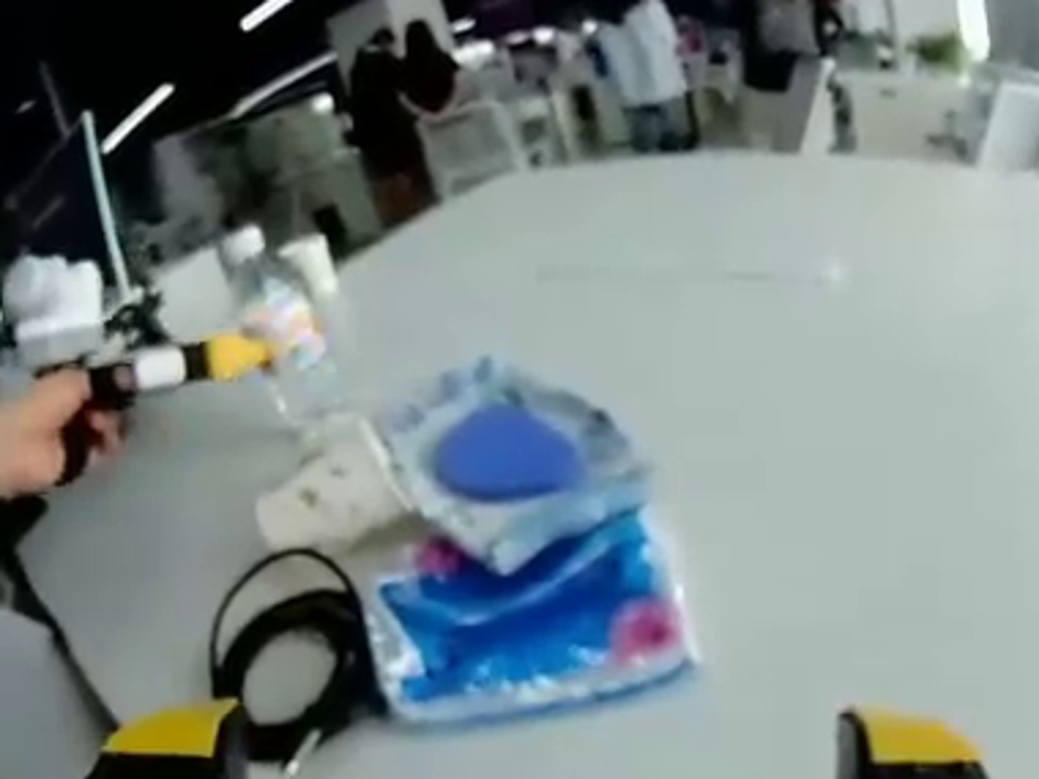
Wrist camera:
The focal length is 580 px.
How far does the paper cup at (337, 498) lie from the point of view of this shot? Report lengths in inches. 12
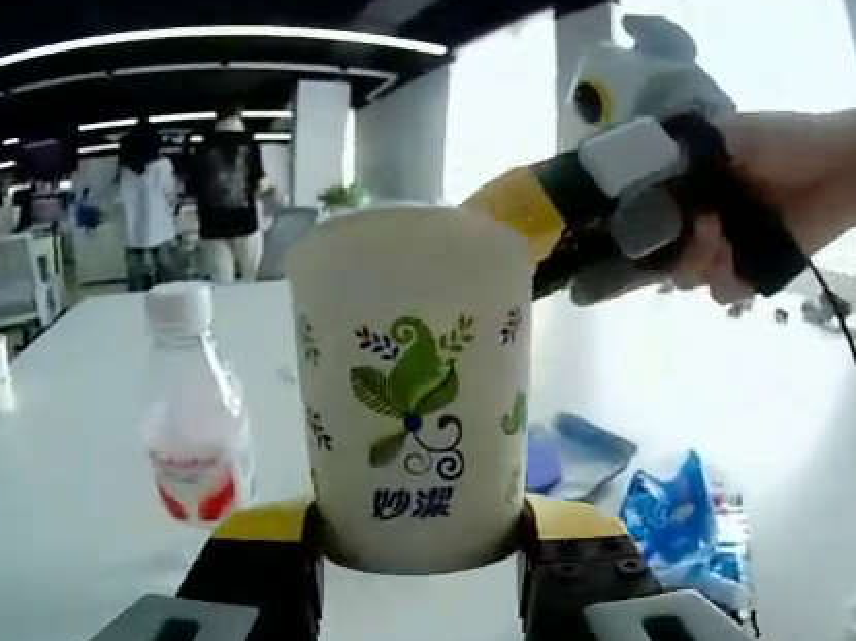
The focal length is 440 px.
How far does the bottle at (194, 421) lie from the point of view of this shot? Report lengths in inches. 7
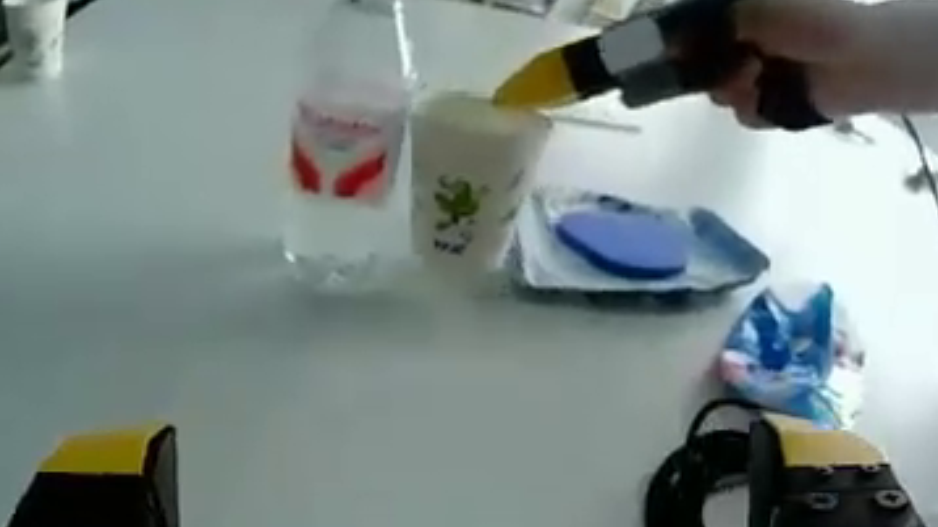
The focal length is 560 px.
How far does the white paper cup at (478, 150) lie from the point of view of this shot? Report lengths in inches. 10
